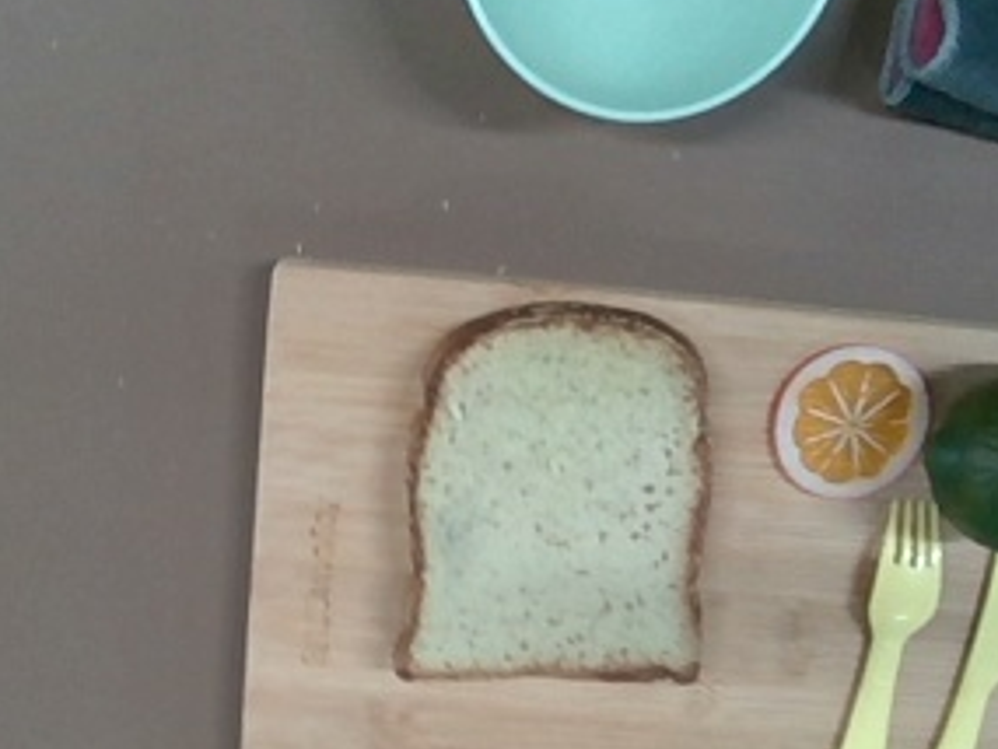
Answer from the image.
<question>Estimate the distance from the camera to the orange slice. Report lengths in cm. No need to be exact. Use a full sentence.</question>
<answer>The photo places the orange slice at a depth of 49 centimetres.</answer>
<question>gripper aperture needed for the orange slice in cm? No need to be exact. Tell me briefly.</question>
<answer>The true width of the orange slice is 6 centimetres.</answer>
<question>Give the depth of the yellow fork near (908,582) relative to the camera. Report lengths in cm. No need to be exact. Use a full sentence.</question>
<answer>The distance between the lens and the yellow fork near (908,582) is 51 centimetres.</answer>
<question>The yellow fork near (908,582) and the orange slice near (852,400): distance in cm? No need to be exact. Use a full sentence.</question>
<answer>The straight-line distance between the yellow fork near (908,582) and the orange slice near (852,400) is 8 centimetres.</answer>
